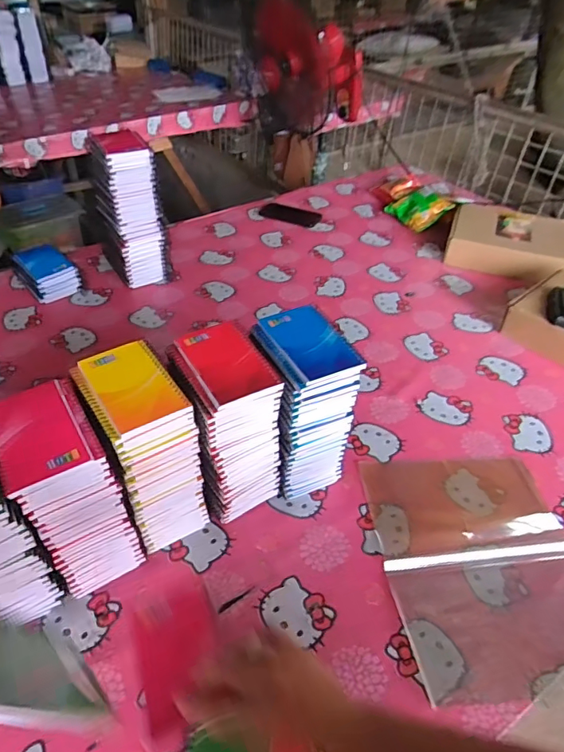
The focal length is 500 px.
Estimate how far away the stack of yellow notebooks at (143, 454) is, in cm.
62.5
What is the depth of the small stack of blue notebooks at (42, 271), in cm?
109.2
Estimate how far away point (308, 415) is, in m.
0.634
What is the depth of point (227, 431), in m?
0.603
